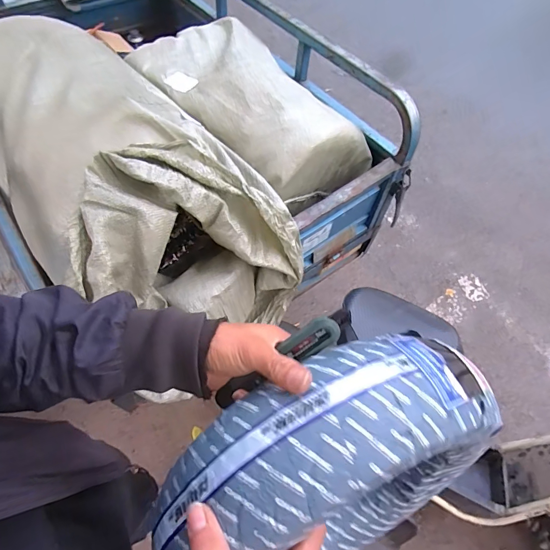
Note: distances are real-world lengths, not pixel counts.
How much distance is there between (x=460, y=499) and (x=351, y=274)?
930 mm

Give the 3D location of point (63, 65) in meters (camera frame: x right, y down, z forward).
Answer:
(-0.530, -0.523, 0.923)

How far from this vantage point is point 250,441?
0.288m

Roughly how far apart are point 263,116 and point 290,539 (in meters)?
0.869

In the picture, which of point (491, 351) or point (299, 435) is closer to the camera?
point (299, 435)

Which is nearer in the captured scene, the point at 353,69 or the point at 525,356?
the point at 353,69

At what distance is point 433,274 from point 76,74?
154.7 centimetres

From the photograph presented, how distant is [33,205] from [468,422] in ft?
2.691

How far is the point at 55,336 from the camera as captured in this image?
1.024 feet

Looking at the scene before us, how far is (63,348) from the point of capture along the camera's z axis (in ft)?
1.023

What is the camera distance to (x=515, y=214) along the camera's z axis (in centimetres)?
193.8

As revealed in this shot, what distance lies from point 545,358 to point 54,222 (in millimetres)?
1786

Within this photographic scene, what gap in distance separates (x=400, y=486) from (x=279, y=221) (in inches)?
18.02

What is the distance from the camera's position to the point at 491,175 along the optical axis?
7.032 feet

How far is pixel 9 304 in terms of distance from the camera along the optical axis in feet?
1.046

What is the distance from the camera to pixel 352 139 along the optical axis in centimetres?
92.1

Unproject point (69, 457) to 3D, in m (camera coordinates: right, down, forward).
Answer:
(-0.240, 0.214, 0.431)

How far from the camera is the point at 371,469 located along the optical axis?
0.269 m

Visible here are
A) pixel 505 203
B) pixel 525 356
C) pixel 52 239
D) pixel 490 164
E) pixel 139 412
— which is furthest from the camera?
pixel 490 164

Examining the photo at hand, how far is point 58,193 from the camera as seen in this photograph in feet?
2.313

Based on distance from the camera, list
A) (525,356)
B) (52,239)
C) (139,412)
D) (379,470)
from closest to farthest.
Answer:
1. (379,470)
2. (52,239)
3. (139,412)
4. (525,356)

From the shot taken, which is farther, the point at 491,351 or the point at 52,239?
the point at 491,351

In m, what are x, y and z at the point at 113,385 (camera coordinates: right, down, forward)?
(-0.145, 0.099, 0.331)
